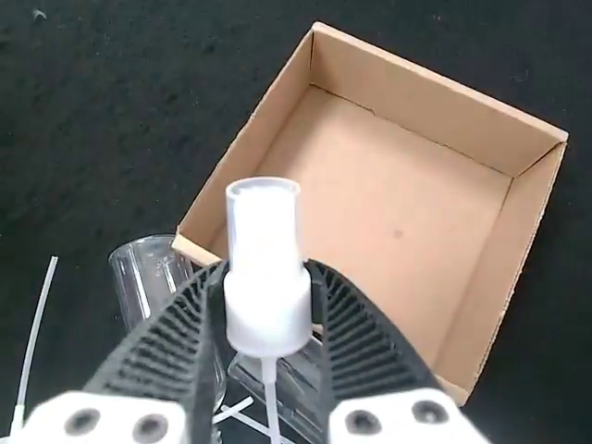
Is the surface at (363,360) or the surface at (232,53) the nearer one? surface at (363,360)
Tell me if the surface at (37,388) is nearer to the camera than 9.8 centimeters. No
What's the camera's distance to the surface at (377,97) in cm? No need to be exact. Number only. 27
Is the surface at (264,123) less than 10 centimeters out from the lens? No
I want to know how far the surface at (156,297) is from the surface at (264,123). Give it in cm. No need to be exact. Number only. 12
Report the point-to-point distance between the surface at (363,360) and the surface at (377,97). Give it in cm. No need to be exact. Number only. 21
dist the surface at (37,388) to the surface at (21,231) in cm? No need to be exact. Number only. 10
